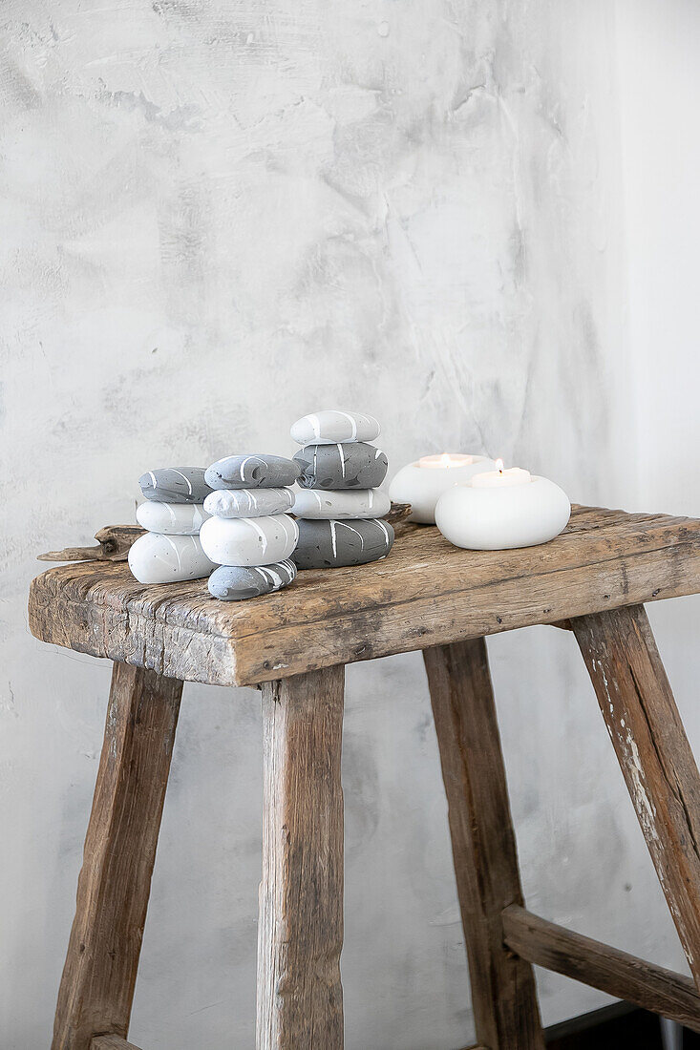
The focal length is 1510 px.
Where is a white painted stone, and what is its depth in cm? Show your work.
Position in the image: (249, 539)
Endpoints: (201, 542), (298, 536)
Size in pixels = √((298 - 201)² + (542 - 536)²) = 97 px
True size ≈ 6.5 cm
Distance = focal length · true size / size in pixels = 1510 · 6.5 / 97 = 101.2 cm
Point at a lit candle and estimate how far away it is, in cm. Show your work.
Position in the image: (502, 511)
Endpoints: (435, 515), (570, 504)
Size in pixels = √((570 - 435)² + (515 - 504)²) = 135 px
True size ≈ 10.2 cm
Distance = focal length · true size / size in pixels = 1510 · 10.2 / 135 = 114.1 cm
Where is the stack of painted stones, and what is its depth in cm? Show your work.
Position in the image: (340, 492)
Endpoints: (333, 409), (344, 563)
Size in pixels = √((344 - 333)² + (563 - 409)²) = 154 px
True size ≈ 11.4 cm
Distance = focal length · true size / size in pixels = 1510 · 11.4 / 154 = 111.8 cm
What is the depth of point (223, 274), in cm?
143.3
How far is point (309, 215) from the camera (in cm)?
147.9
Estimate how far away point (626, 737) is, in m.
1.211
